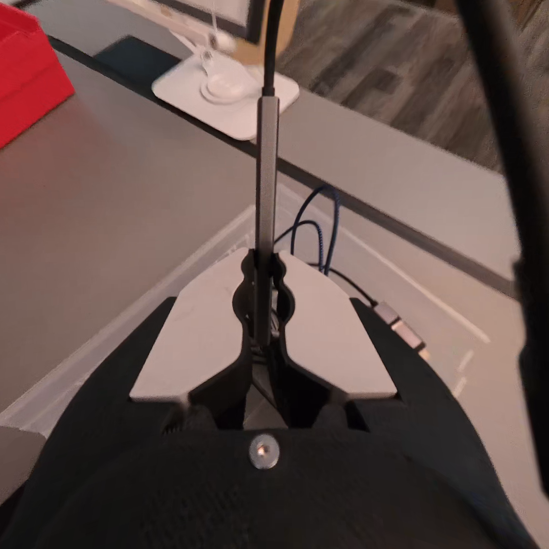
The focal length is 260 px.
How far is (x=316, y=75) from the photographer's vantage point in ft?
5.25

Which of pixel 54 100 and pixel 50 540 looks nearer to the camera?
pixel 50 540

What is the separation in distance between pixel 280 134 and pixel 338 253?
0.760 feet

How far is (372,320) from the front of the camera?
8.7cm

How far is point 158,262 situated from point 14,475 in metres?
0.24

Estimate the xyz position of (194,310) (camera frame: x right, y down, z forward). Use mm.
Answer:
(-27, 12, 89)

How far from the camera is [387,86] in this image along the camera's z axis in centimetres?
155.8

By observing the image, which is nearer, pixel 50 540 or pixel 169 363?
pixel 50 540

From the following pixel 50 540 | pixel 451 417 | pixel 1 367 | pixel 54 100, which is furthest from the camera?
pixel 54 100

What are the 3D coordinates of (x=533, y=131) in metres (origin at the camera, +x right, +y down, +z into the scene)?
(0.048, -0.027, 0.049)

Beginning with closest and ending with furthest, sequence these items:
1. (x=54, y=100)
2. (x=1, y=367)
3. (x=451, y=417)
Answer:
(x=451, y=417) → (x=1, y=367) → (x=54, y=100)

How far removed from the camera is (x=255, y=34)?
0.867 ft

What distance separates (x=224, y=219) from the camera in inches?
13.96

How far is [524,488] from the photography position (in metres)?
0.25

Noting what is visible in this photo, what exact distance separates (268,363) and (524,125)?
228 millimetres

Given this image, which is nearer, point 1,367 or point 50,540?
point 50,540

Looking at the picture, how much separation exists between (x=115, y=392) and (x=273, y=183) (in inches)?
3.74

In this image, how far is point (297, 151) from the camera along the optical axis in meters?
0.40

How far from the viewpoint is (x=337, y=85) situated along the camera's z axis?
1561mm

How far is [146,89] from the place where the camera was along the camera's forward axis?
0.46 metres

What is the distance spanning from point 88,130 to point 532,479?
706mm

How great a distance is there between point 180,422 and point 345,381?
41 mm

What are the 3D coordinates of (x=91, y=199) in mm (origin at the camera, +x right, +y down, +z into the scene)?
(-262, -107, 365)
